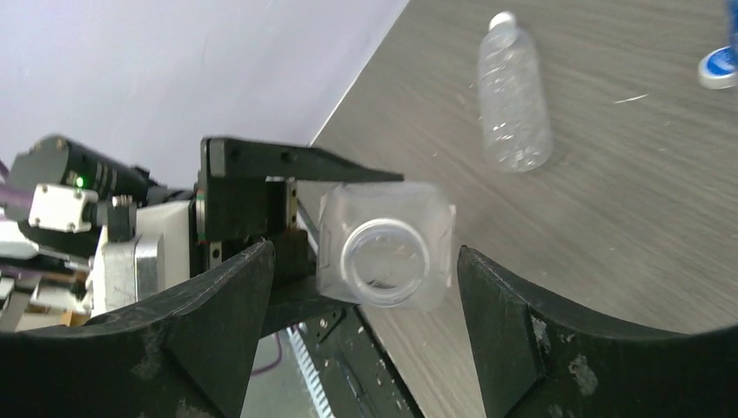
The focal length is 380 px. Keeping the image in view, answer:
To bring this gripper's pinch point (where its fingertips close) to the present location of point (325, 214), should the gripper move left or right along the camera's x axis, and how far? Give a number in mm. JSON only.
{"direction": "left", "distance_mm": 22}

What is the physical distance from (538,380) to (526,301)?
0.02 meters

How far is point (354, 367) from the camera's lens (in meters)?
0.48

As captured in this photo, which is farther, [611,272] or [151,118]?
[151,118]

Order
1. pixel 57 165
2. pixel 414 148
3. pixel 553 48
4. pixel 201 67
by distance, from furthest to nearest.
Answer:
pixel 201 67 → pixel 414 148 → pixel 553 48 → pixel 57 165

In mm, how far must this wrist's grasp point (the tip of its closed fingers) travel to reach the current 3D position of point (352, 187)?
70

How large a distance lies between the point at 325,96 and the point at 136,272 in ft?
2.10

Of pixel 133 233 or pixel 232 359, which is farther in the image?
pixel 133 233

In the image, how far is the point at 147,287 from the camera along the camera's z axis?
0.542 feet

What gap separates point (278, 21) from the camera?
63.4 cm

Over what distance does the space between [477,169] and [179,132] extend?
525mm

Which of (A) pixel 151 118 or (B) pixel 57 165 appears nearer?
(B) pixel 57 165

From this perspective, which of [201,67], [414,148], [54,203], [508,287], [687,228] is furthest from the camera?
[201,67]

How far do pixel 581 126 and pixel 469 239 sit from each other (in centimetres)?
16.2

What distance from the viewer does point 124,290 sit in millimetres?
160

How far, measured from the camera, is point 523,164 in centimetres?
37.5

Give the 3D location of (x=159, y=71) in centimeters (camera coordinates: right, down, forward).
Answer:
(-34.1, -22.3, 60.2)

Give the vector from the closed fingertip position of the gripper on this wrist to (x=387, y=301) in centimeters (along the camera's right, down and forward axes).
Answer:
(1.1, 2.6, 2.6)

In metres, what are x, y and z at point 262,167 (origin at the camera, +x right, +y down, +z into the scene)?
(-0.064, -0.025, 0.220)

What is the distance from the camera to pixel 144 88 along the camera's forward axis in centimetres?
60.5

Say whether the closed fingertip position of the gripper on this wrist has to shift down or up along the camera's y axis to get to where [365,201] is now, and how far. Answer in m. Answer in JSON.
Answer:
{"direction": "up", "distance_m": 0.021}

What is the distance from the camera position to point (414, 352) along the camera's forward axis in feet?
1.41

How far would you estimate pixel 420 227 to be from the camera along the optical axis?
183 mm

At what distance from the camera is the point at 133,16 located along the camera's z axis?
546 millimetres

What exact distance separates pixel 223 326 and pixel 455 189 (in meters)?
0.39

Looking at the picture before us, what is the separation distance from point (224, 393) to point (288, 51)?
2.189 feet

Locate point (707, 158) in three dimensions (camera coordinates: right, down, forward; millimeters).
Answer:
(272, -42, 300)
